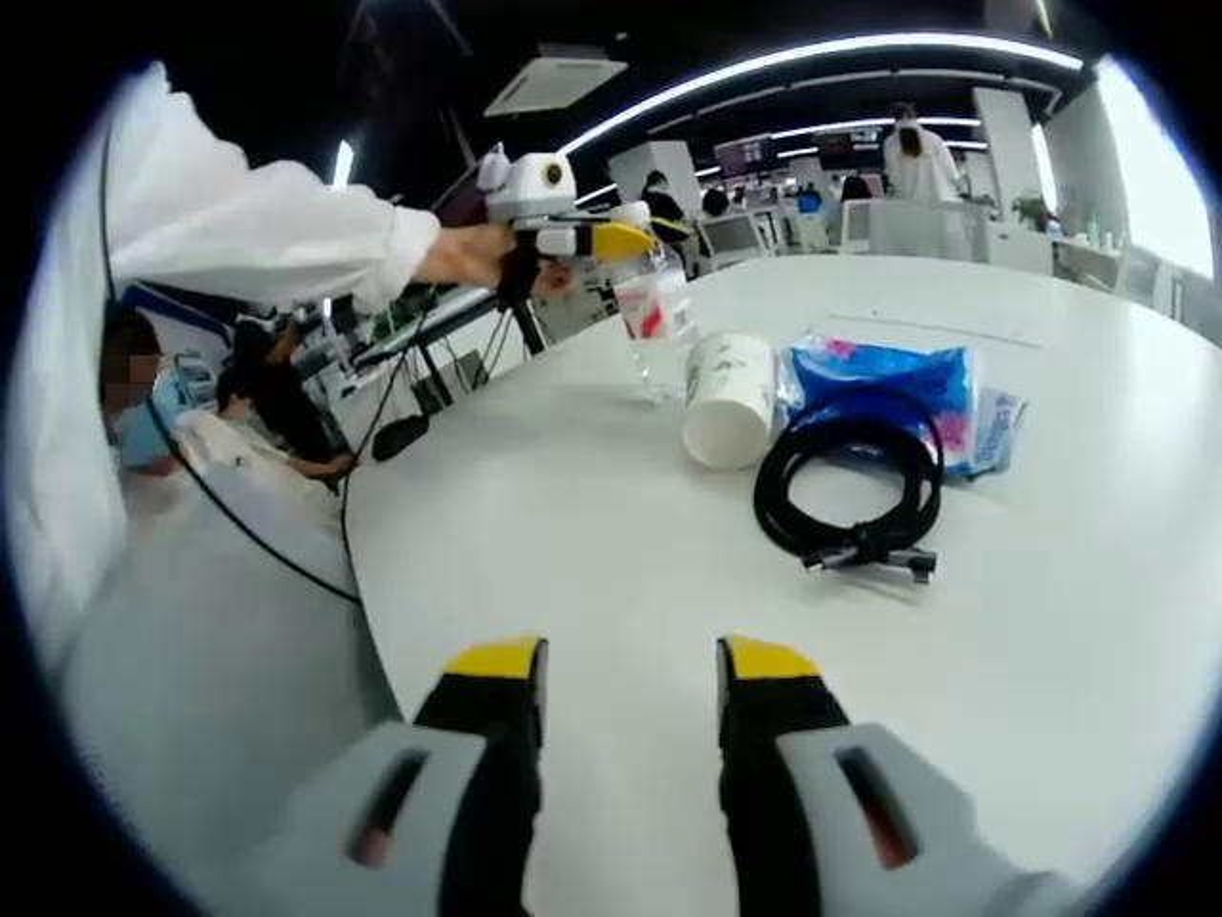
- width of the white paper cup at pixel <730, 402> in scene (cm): 5.5
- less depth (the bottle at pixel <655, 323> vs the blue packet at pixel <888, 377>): blue packet
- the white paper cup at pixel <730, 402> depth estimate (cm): 21.9
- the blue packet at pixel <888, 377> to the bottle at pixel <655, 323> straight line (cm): 18.0
